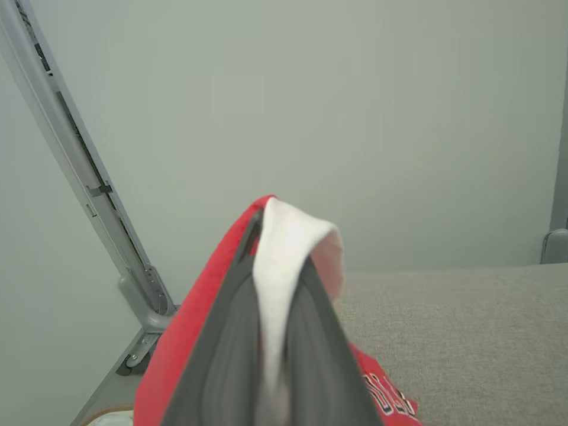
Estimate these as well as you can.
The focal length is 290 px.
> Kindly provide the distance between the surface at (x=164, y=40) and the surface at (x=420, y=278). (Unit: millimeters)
Around 586 mm, point to point.
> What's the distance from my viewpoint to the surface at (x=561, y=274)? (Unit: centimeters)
Looks like 33.2 cm.
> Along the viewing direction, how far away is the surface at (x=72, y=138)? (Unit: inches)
It's roughly 24.0 in from the lens.
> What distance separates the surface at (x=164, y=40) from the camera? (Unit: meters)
Looks like 0.515 m.
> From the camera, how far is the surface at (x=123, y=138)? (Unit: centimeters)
It's about 62.2 cm away.
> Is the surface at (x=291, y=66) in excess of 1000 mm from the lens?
no
